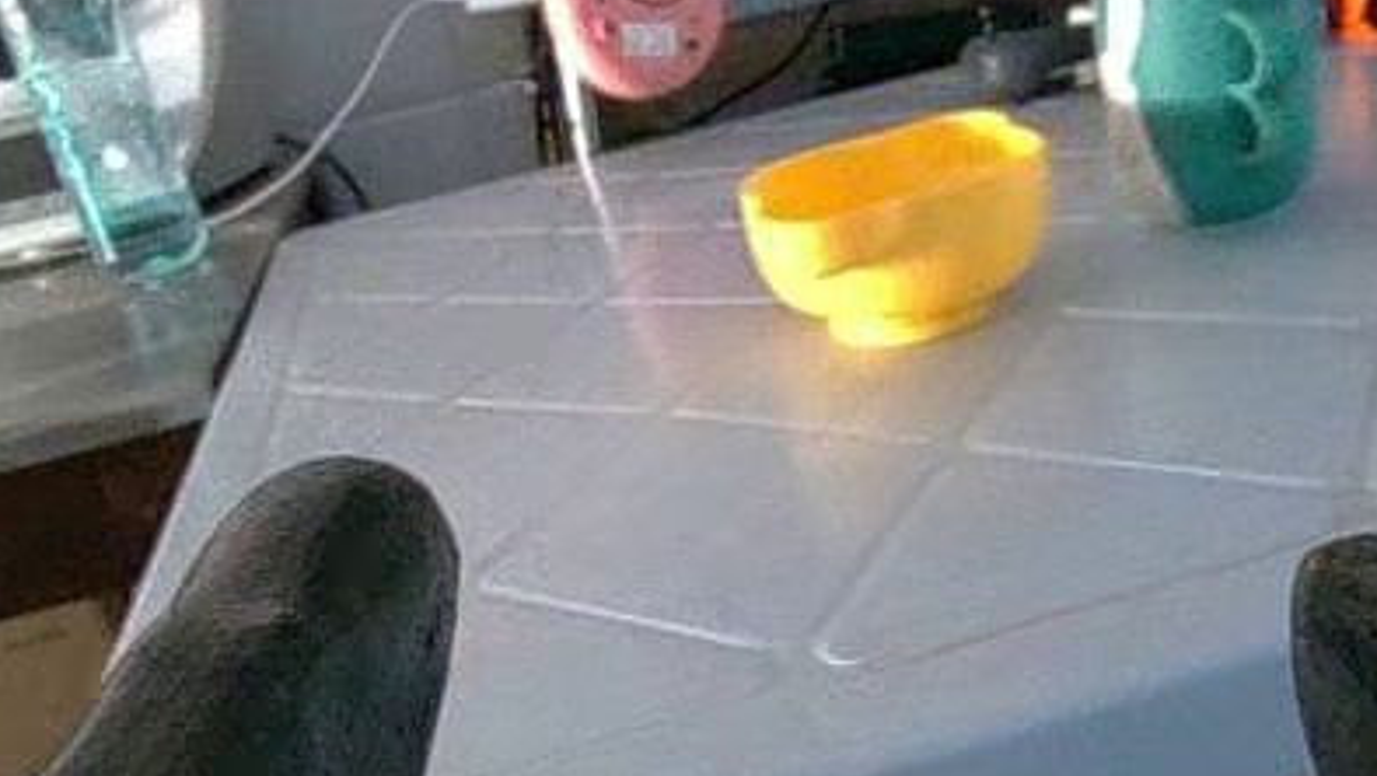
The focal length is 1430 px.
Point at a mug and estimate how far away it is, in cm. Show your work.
Position in the image: (1210, 36)
Opposite edges: (1106, 85), (1319, 85)
Span in pixels = 1319 - 1106 = 213 px
Actual span ≈ 7.1 cm
Distance from the camera = focal length × actual span / span in pixels = 1430 × 7.1 / 213 = 47.7 cm
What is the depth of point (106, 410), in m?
0.593
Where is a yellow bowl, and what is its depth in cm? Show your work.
Position in the image: (892, 232)
Opposite edges: (761, 275), (1048, 195)
Span in pixels = √((1048 - 761)² + (275 - 195)²) = 298 px
Actual span ≈ 9.3 cm
Distance from the camera = focal length × actual span / span in pixels = 1430 × 9.3 / 298 = 44.6 cm
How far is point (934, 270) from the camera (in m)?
0.431
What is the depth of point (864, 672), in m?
0.288
